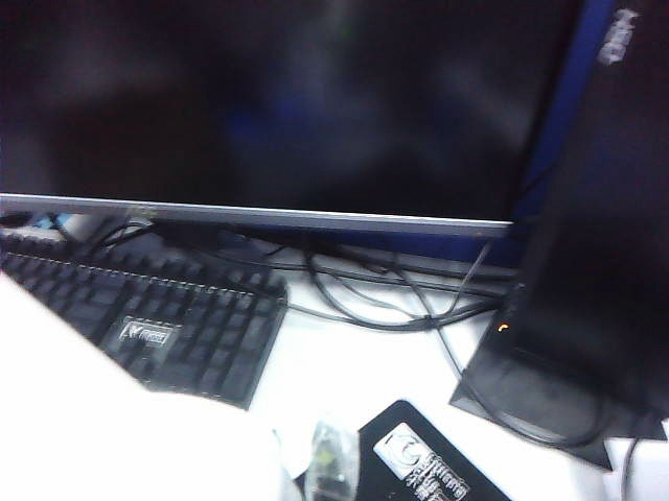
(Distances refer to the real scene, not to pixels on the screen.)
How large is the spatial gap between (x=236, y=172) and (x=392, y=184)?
12.7 cm

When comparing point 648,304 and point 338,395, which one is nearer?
point 648,304

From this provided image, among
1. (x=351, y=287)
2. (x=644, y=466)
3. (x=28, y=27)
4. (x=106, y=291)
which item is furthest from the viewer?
(x=351, y=287)

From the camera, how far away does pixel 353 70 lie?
0.340 metres

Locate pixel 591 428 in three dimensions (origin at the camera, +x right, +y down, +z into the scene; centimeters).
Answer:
(21.6, 15.5, 41.2)

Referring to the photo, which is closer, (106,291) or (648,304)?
(648,304)

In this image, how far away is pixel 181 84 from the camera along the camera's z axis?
34.7 centimetres

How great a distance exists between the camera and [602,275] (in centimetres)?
35.7

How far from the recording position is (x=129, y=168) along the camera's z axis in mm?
385

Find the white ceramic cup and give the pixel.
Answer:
(106, 419)

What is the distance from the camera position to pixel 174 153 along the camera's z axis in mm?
378

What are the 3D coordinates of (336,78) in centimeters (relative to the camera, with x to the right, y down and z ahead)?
(-0.3, -12.3, 34.3)

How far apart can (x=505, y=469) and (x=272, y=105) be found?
0.345 m

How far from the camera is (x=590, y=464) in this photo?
1.301ft

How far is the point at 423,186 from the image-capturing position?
390 millimetres

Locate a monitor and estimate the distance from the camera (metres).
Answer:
(262, 94), 0.351 metres

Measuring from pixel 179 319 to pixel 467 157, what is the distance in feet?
0.964

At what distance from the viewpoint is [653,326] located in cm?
36.2

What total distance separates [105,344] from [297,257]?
236 mm
